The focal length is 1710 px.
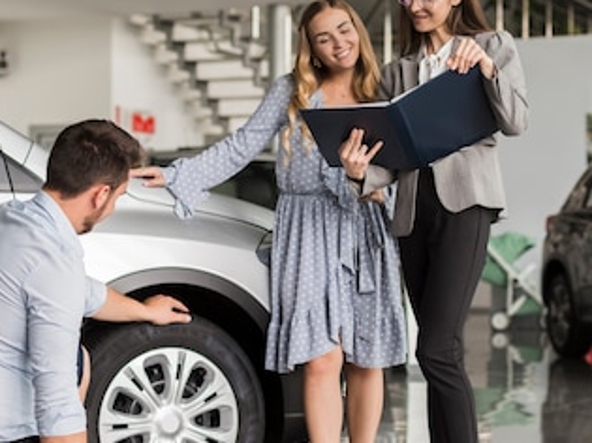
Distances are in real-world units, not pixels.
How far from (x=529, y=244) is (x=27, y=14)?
594 cm

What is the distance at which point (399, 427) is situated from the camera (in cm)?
794

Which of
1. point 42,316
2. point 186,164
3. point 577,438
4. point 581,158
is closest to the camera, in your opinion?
point 42,316

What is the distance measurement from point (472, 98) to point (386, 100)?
522 millimetres

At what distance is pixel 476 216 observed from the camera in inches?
189

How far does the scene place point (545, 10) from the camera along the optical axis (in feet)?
67.9

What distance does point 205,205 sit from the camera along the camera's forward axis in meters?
5.34

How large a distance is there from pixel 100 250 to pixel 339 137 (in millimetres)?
784

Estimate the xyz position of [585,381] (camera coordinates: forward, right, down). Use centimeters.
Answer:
(1029, 175, 97)

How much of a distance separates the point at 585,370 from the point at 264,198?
13.0ft

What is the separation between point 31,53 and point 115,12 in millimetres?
1283

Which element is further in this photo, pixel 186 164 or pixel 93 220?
pixel 186 164

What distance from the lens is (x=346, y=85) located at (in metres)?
5.11

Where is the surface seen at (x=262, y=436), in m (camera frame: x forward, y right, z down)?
(5.14, -0.10, 0.65)

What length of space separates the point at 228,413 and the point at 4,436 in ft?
3.15

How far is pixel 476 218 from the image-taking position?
4810 mm

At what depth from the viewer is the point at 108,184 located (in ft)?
14.0

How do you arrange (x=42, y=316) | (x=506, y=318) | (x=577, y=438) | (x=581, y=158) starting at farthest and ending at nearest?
(x=581, y=158), (x=506, y=318), (x=577, y=438), (x=42, y=316)

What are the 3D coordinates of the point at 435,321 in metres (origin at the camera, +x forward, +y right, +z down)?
(4.81, 0.39, 0.28)

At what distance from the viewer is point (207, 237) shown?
5.16m

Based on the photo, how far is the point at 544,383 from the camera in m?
10.2

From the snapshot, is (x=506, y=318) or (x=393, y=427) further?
(x=506, y=318)

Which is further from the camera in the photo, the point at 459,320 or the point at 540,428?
the point at 540,428
